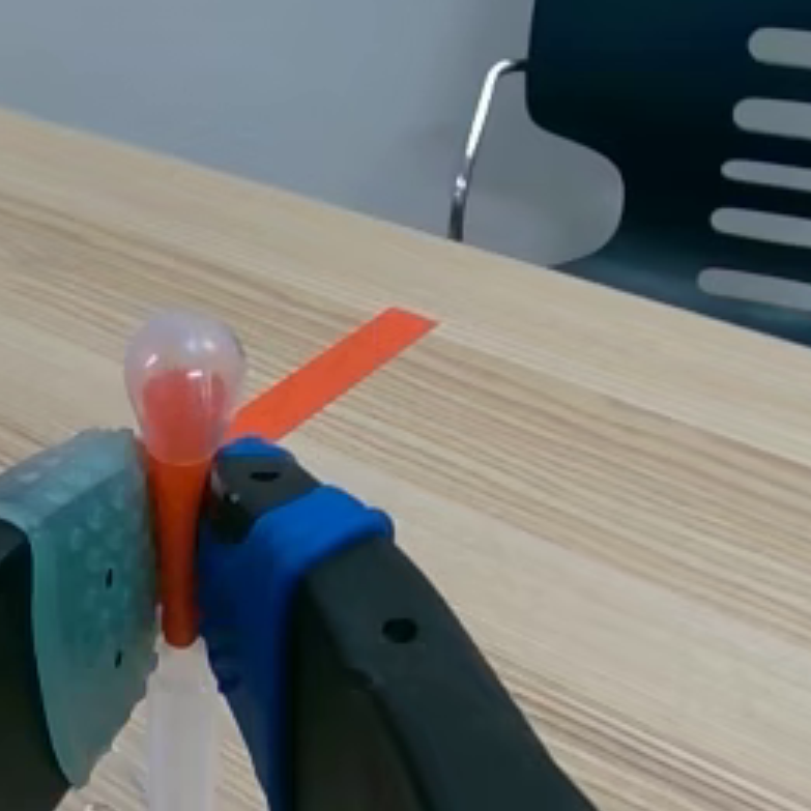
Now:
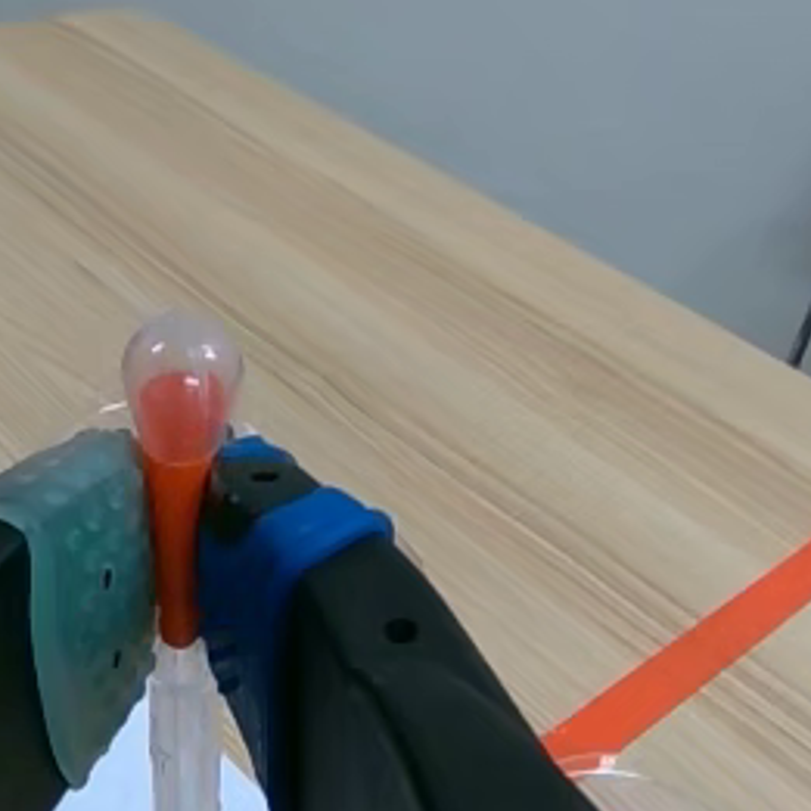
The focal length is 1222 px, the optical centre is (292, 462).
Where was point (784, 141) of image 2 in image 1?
[403, 40]
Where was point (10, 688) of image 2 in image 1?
on the gripper
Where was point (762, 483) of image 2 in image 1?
[248, 319]
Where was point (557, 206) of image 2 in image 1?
[191, 158]
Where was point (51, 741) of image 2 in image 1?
on the gripper
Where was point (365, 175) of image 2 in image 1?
out of view
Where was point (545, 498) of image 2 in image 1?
out of view
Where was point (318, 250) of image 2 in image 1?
out of view
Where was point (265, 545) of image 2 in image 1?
on the gripper
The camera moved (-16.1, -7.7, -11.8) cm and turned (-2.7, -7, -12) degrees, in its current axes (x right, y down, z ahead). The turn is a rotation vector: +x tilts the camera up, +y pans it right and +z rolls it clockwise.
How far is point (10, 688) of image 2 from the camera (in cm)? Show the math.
Same point in image 1: it moves with the camera, so can't triangulate
Estimated depth ≈ 9.7 cm
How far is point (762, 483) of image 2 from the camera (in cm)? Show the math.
Same point in image 1: (248, 319)
Lens distortion: small
Without the rotation = (248, 319) rotated by (2.7, 7, 12) degrees = (434, 269)
Shift in x = 434 − 762 = -328 px
Pixels from centre = 434 − 292 = 142 px
Depth = (focal length × move right − pixels from centre × move ahead) / shift = (1222 × (-16.1) − 142 × (-11.8)) / (-328) = (-19674.2 − (-1675.6)) / (-328) = -17998.6 / (-328) = 54.9 cm
